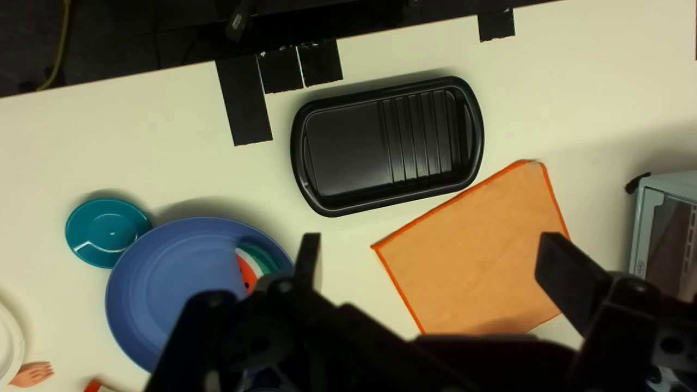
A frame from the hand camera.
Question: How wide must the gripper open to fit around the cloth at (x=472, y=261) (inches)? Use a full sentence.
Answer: In reality, the cloth at (x=472, y=261) is 10.9 inches wide.

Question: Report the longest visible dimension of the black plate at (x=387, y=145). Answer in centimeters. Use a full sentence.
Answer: Lengthwise, the black plate at (x=387, y=145) comes in at around 25.5 centimeters.

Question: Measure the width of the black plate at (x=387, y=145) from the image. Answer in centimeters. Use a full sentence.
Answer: The span of the black plate at (x=387, y=145) from edge to edge is 15.2 centimeters.

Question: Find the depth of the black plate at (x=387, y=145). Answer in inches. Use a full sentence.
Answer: Measured from the camera, the black plate at (x=387, y=145) is 21.4 inches away.

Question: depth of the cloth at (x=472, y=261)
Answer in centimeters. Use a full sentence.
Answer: The distance from the camera to the cloth at (x=472, y=261) is 61.2 centimeters.

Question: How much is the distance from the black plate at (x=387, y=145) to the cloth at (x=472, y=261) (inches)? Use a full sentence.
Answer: A straight line from the black plate at (x=387, y=145) to the cloth at (x=472, y=261) would be 9.0 inches long.

